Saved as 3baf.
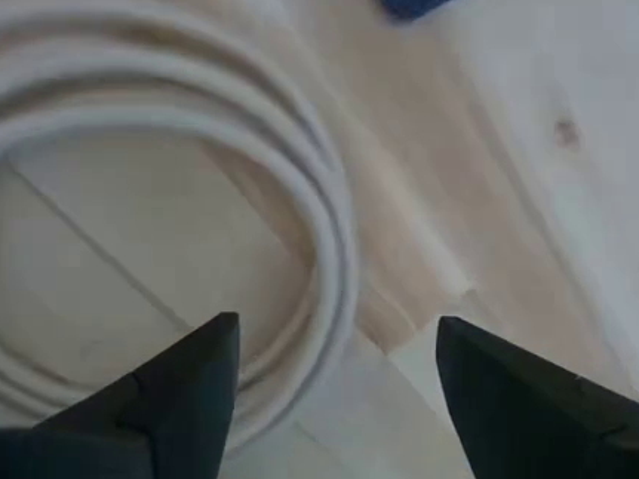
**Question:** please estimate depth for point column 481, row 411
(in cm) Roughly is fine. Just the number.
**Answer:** 9

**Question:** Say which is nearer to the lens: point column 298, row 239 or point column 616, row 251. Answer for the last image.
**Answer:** point column 298, row 239

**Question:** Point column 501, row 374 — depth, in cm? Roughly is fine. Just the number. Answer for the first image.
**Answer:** 8

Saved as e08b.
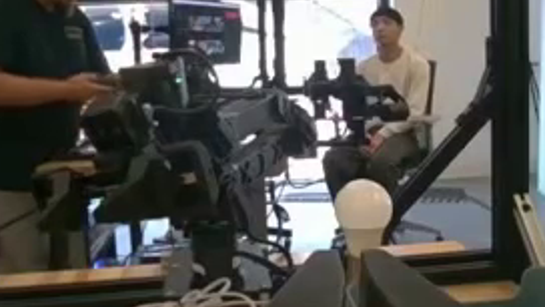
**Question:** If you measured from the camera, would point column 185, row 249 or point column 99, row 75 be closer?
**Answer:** point column 185, row 249

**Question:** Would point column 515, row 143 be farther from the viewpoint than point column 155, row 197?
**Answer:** yes

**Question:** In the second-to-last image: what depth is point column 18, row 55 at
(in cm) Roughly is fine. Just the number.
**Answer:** 13

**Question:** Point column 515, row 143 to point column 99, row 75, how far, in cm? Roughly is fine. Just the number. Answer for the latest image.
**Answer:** 132

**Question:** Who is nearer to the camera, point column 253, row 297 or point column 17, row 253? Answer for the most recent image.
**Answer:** point column 253, row 297

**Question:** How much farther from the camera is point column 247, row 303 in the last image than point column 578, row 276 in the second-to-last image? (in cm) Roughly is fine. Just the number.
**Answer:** 51

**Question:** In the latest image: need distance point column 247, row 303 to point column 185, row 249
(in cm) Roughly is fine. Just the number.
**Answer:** 12

